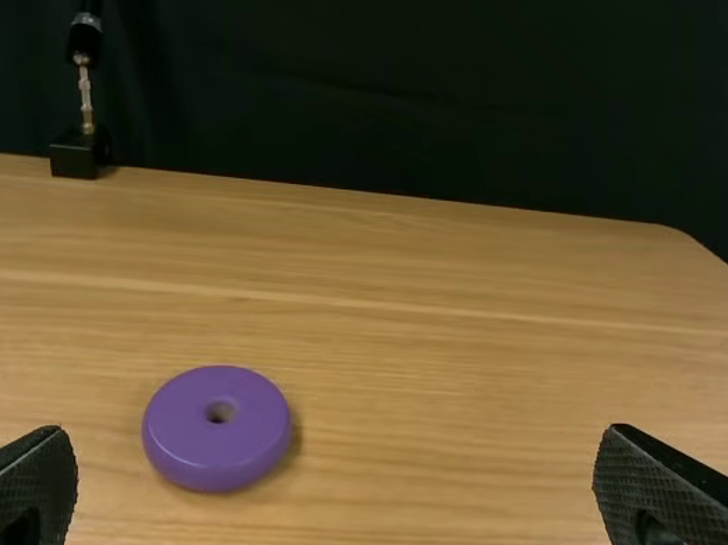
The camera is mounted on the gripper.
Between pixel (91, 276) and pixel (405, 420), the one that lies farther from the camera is pixel (91, 276).
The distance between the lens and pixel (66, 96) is 63.0 centimetres.
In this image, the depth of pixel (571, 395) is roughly 37.5 centimetres.
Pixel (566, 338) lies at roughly 43.4 centimetres from the camera.
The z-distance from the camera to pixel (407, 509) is 27.7 centimetres.
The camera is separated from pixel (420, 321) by 42.2 centimetres.
